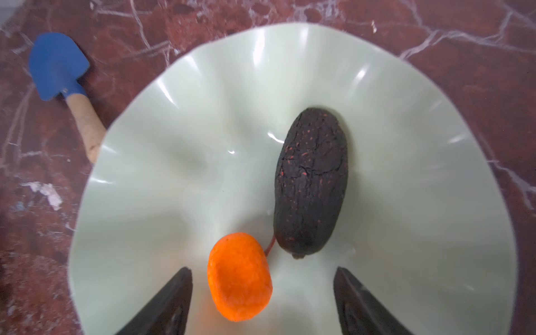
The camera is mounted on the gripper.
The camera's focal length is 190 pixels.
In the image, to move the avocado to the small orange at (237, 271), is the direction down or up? Down
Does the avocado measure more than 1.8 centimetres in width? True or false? True
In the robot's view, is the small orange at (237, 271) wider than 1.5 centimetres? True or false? True
